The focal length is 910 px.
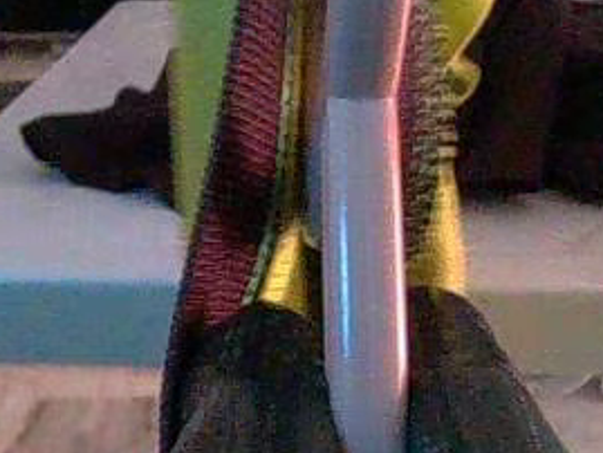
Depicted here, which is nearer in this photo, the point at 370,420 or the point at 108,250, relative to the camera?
the point at 370,420

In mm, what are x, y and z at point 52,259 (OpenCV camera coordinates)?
(-108, 14, 391)

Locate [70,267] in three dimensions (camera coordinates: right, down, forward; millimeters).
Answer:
(-98, 18, 384)

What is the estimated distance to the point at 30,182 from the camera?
47.6cm

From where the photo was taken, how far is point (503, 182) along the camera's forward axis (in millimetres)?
452

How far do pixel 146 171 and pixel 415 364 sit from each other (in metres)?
0.396

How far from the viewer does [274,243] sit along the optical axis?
0.316 feet

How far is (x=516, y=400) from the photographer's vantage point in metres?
0.071

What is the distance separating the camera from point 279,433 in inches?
2.69

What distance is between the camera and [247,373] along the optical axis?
7.5 centimetres

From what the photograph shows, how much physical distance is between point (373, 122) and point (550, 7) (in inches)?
16.64

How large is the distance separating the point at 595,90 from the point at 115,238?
246 millimetres

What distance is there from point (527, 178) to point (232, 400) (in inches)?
15.45

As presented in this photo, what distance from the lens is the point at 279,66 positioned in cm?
9.5

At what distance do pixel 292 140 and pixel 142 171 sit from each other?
374 millimetres

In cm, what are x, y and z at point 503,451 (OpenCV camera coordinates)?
(1.5, 1.6, 6.6)

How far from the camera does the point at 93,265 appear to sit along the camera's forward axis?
1.270ft

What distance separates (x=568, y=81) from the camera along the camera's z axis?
0.463 meters

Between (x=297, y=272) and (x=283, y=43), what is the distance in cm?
2.4

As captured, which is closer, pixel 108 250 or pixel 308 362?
pixel 308 362
